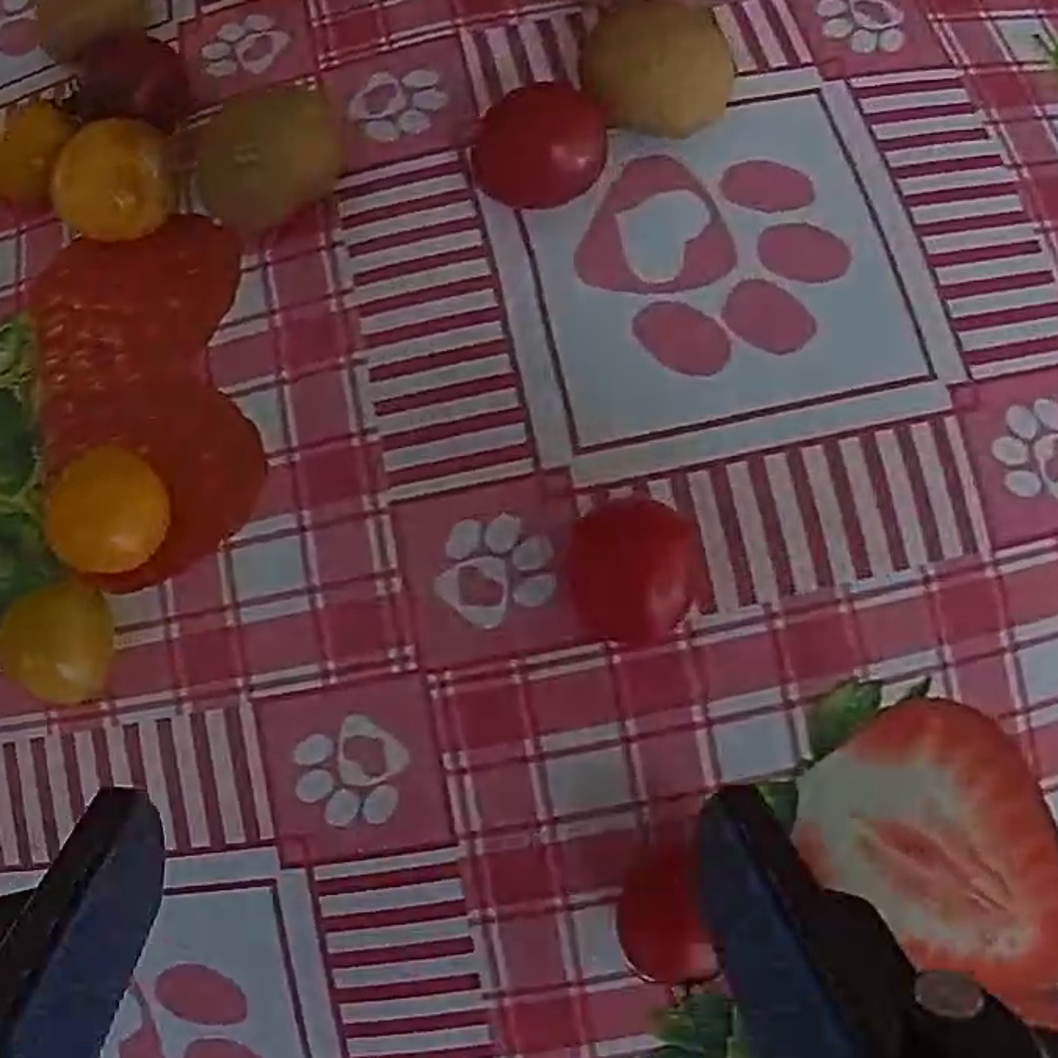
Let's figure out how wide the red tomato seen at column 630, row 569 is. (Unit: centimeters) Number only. 2.1
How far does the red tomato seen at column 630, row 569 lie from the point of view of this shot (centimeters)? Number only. 13.8
